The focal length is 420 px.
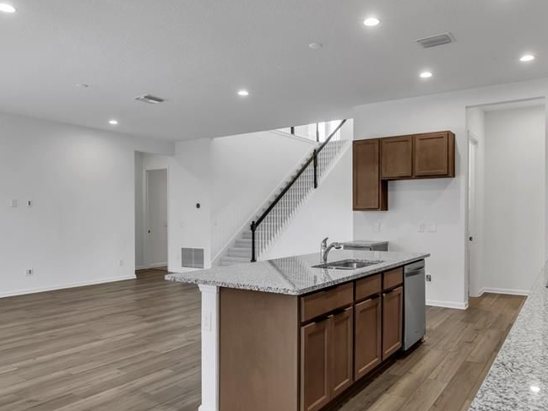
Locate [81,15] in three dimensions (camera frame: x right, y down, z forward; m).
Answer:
(-1.54, -1.54, 3.60)

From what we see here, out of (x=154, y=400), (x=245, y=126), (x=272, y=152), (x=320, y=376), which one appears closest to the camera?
(x=320, y=376)

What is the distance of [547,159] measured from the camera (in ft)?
15.7

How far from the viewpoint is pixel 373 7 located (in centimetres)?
321

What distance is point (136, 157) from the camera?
10.5 m

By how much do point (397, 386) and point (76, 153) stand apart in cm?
702

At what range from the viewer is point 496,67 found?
14.6 feet

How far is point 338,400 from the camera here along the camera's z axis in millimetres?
2955

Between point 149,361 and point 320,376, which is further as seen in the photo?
point 149,361

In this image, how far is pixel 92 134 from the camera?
8.27 meters

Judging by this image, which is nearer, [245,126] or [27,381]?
[27,381]

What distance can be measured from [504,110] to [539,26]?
3.25 metres

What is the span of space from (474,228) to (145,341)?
493cm

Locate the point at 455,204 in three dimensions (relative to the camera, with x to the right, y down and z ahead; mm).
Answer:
(2491, -10, 5544)

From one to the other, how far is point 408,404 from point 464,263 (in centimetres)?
318

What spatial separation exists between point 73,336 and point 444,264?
4639 mm

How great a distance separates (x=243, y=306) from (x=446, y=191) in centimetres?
401

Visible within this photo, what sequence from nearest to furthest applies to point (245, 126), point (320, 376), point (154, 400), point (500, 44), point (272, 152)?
point (320, 376) < point (154, 400) < point (500, 44) < point (245, 126) < point (272, 152)

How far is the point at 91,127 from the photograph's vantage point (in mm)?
8161

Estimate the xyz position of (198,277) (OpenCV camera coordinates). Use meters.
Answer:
(-0.46, 0.45, 2.73)

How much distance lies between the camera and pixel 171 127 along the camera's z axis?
324 inches

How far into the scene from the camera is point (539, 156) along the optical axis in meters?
6.08

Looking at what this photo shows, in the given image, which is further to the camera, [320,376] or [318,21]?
[318,21]
